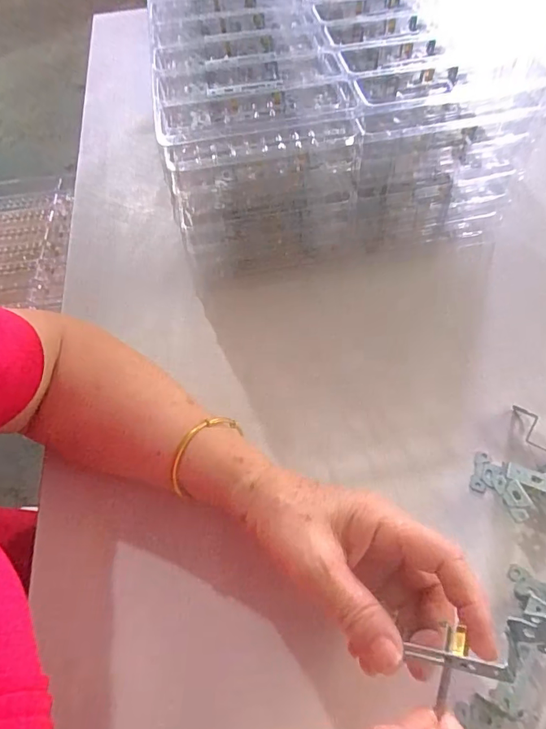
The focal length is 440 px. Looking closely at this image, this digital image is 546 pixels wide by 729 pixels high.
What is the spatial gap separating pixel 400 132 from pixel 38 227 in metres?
0.831

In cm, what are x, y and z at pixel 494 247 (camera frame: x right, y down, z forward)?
(24.7, -13.0, 47.4)

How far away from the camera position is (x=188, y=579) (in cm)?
33.0

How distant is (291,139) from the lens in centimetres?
37.8

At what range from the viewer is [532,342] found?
16.33 inches

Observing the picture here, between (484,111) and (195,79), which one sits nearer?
(484,111)

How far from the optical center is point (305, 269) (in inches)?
18.30

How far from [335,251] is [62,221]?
743 mm

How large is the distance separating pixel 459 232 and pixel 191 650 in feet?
1.520

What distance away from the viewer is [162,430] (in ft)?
1.050

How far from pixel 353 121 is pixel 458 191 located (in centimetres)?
14.4

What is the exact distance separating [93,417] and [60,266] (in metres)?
0.661

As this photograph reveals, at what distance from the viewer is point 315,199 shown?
0.412 meters

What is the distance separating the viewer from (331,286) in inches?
18.12

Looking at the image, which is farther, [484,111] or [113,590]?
[484,111]

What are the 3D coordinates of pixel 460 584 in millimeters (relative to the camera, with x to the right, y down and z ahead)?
(100, 116, 235)

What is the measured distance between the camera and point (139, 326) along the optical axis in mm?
455

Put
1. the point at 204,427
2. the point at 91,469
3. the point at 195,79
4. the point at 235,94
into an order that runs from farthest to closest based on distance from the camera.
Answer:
the point at 195,79 > the point at 235,94 > the point at 91,469 > the point at 204,427

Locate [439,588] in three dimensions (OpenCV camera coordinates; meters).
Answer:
(0.098, 0.132, 0.262)

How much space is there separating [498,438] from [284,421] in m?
0.181

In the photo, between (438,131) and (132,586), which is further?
(438,131)

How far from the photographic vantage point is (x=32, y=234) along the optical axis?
36.30 inches

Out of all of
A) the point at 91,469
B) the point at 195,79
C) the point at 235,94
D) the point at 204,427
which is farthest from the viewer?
the point at 195,79
